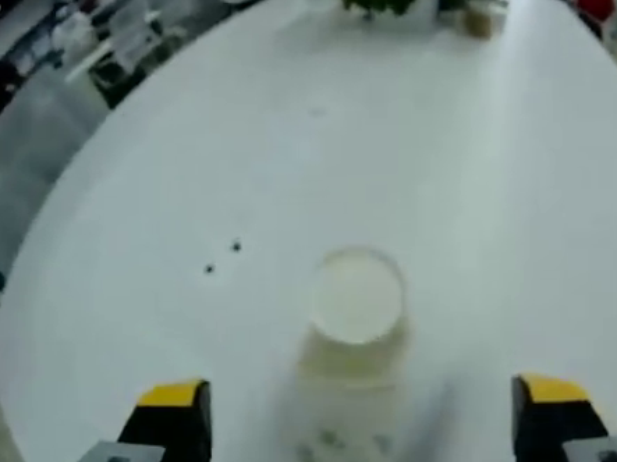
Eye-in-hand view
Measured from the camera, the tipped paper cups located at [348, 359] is 0.206 meters away.
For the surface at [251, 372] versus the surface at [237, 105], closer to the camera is the surface at [251, 372].
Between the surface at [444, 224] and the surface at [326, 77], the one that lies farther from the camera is the surface at [326, 77].
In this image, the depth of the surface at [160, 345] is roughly 0.246 meters.
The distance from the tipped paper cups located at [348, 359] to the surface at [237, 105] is 0.392 meters.
